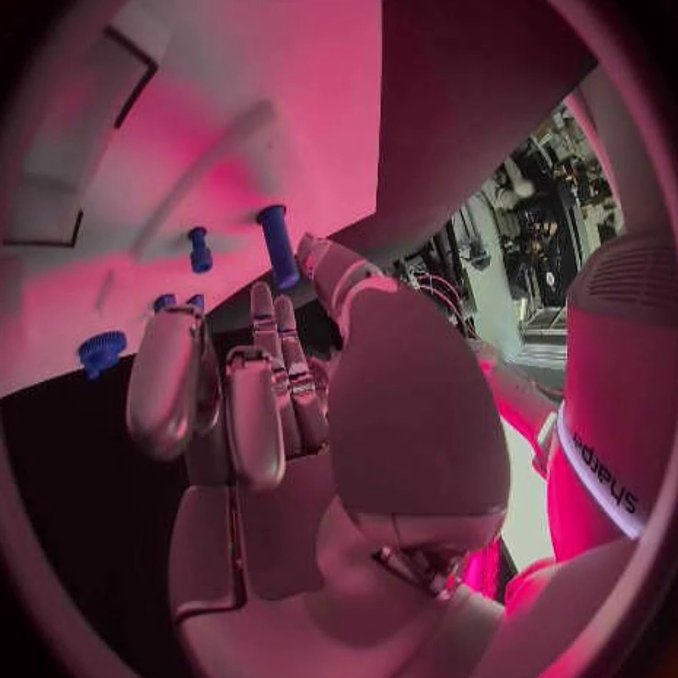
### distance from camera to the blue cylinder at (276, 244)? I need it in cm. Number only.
12

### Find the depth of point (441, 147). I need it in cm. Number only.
13

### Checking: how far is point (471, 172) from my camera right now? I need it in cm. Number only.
18

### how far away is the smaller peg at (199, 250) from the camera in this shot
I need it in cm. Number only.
9

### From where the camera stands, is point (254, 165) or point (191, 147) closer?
point (191, 147)

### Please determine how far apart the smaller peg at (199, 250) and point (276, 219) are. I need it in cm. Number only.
5

